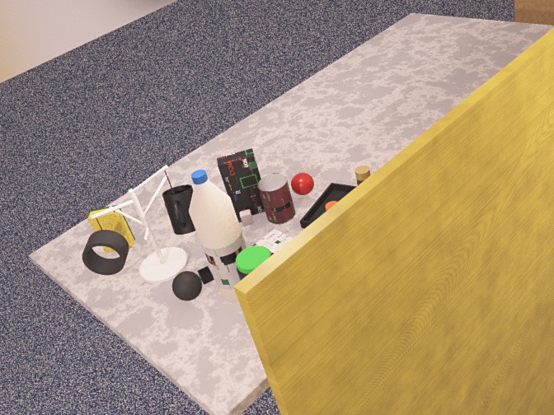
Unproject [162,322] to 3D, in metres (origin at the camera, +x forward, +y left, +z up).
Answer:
(1.321, 0.249, -0.251)

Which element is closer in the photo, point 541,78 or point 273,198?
point 541,78

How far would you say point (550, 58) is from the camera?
0.970m

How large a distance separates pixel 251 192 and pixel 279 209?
0.316 ft

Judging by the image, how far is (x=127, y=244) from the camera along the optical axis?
1.361 metres

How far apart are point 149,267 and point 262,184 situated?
34.0 cm

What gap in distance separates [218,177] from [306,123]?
0.350m

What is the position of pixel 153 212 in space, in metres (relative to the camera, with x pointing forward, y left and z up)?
(1.694, 0.345, -0.015)

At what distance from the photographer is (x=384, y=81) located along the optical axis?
2037 mm

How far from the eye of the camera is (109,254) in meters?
1.577

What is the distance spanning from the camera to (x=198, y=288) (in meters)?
1.330

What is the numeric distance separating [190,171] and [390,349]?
3.577ft

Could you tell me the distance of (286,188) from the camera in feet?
4.819

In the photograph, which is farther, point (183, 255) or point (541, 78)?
point (183, 255)

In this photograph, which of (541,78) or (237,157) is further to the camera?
(237,157)

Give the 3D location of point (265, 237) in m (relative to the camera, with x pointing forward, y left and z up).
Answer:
(1.453, 0.027, -0.073)

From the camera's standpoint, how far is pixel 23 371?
2264mm

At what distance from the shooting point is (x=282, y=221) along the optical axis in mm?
1503

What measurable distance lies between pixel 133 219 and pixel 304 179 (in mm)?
442

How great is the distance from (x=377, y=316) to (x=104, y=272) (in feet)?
2.430

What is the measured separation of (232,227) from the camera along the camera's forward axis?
1.221 metres
